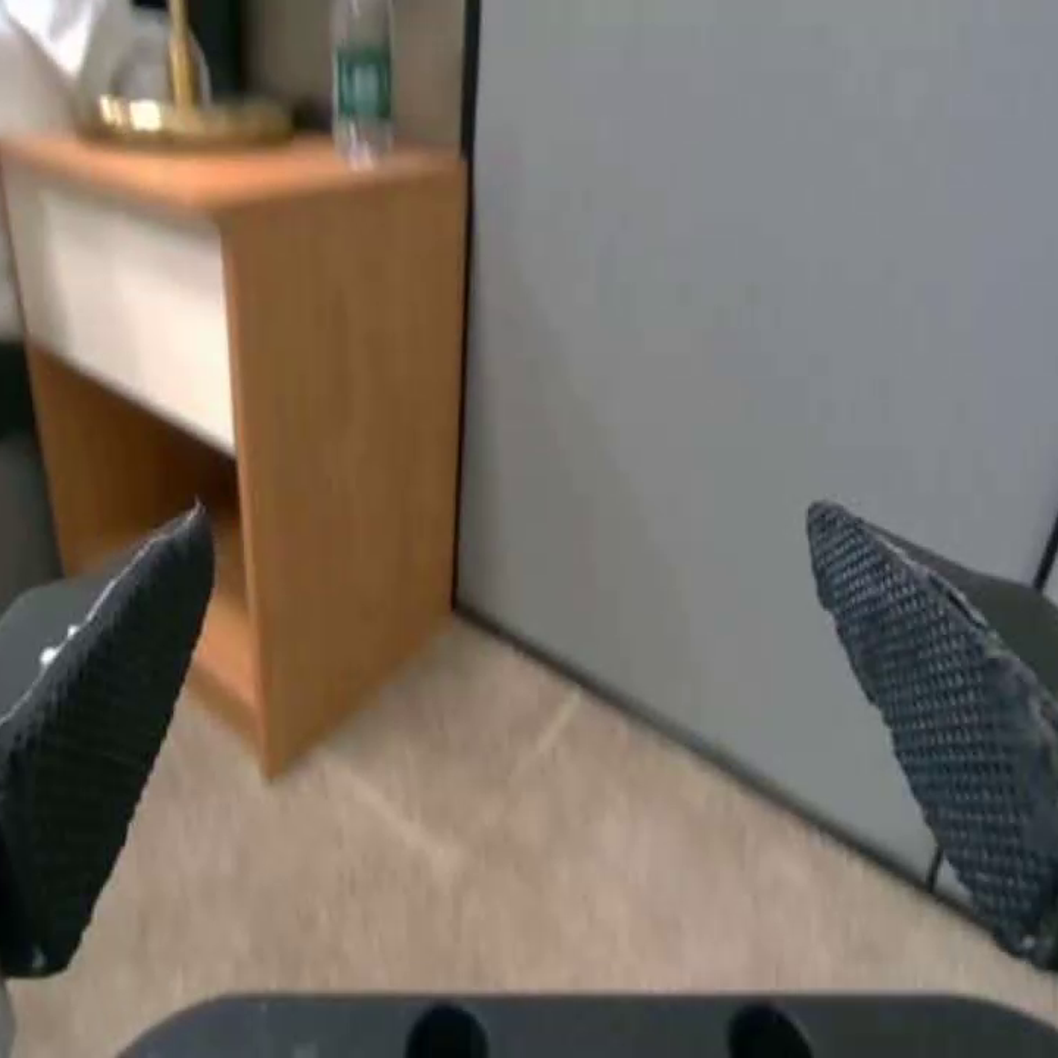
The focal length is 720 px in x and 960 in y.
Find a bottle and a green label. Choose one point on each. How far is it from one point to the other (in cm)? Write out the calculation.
Bottle: pixel (375, 112), depth ≈ 67.1 cm
Green label: pixel (360, 68), depth ≈ 65.5 cm
Gap across the image ≈ 2.6 cm
Depth gap = 67.1 − 65.5 = 1.6 cm
Distance = √(gap across the image² + depth gap²) = √(2.6² + 1.6²) = 3.1 cm
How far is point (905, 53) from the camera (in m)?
0.500
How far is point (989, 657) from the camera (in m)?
0.080
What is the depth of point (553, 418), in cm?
75.9
